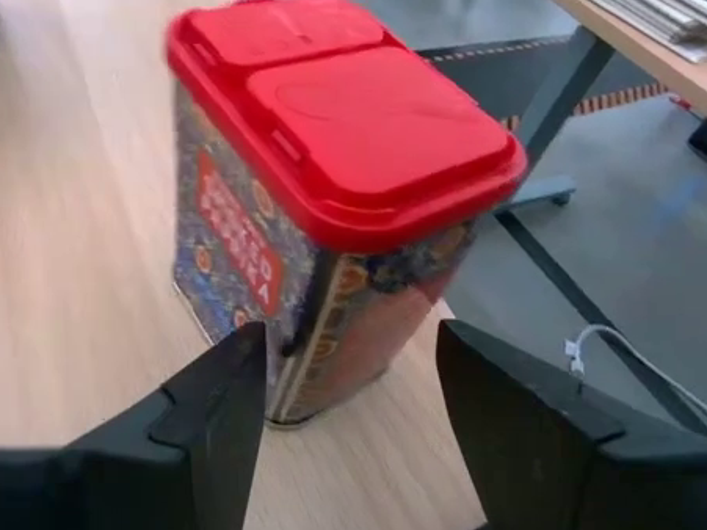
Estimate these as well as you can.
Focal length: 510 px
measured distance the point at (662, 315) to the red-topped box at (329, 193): 1685 millimetres
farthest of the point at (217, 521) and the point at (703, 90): The point at (703, 90)
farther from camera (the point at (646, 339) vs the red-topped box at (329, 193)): The point at (646, 339)
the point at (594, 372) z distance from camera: 1324 millimetres
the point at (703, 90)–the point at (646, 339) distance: 896 millimetres
